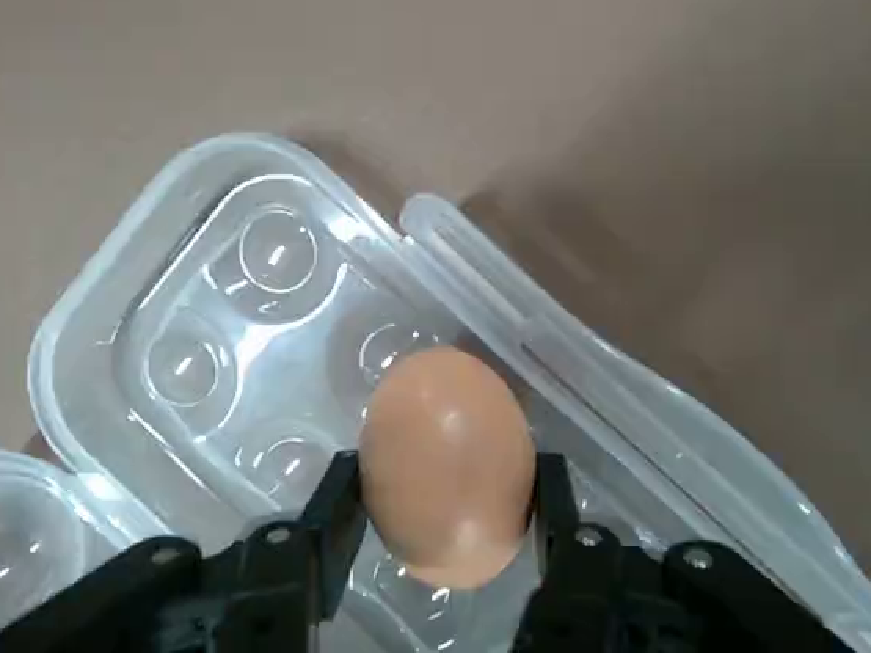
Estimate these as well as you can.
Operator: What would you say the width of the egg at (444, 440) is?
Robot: 3.9 cm
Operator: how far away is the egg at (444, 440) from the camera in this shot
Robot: 13.0 cm
